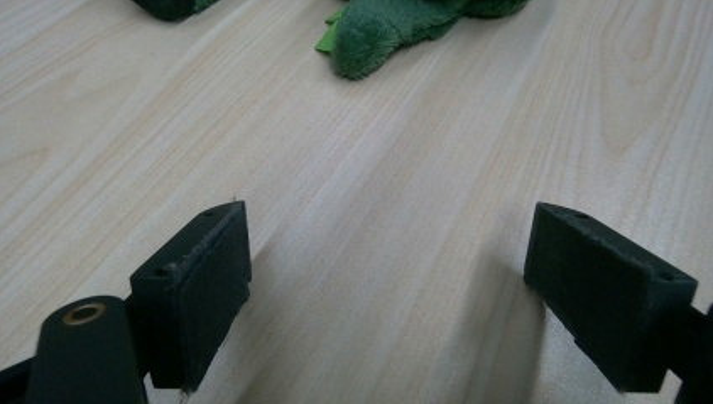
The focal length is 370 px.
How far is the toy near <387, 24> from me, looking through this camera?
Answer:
5.1 in
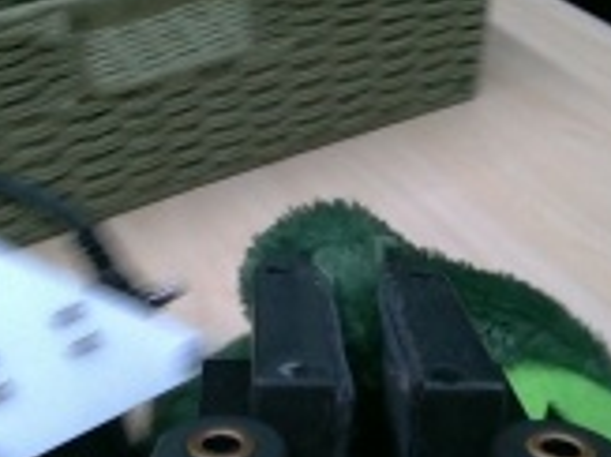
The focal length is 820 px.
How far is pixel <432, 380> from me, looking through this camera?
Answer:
3.0 in
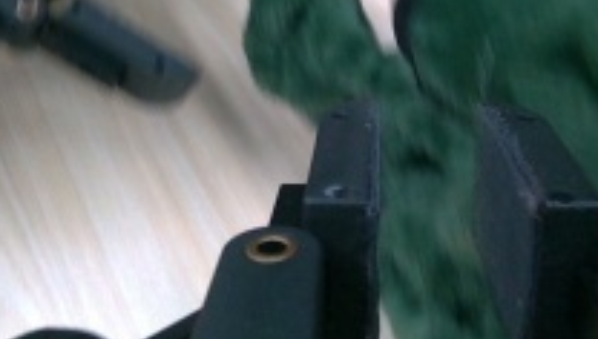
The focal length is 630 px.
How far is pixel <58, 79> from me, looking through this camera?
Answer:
11.4 in
